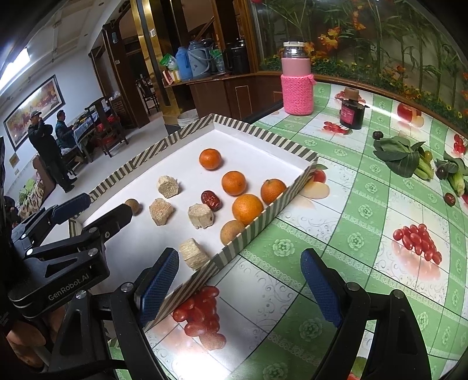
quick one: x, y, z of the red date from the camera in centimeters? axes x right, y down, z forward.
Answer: (-3.3, -0.3, 20.9)
